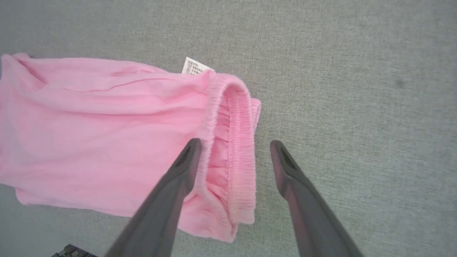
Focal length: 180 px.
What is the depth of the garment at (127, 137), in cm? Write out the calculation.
Actual size ≈ 14.0 cm
Endpoints: (119, 215), (135, 63)
Size in pixels = √((135 − 119)² + (215 − 63)²) = 153 px
Depth = focal length × actual size / size in pixels = 180 × 14.0 / 153 = 16.5 cm
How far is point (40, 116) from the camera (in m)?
0.171
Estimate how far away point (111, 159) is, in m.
0.152
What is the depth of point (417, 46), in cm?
13.3
